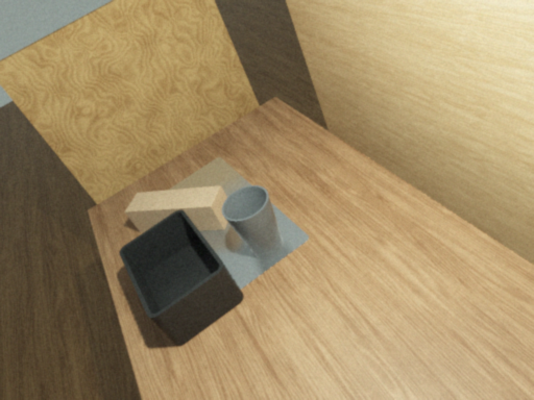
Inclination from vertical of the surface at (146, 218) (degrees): 0
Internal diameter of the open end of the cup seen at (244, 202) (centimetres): 8.0
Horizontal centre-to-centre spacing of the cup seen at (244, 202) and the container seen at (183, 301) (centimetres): 16.5
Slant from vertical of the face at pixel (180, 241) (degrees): 1
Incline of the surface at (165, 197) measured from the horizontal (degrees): 0
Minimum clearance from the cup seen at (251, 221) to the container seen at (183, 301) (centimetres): 4.9
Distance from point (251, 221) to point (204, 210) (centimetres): 18.4
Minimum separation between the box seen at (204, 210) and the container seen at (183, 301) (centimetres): 2.4
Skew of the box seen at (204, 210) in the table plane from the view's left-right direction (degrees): 17
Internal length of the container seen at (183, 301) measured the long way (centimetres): 20.2
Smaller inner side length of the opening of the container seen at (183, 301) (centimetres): 13.1
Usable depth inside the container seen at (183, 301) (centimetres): 8.1
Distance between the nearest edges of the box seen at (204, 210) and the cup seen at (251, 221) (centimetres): 8.6
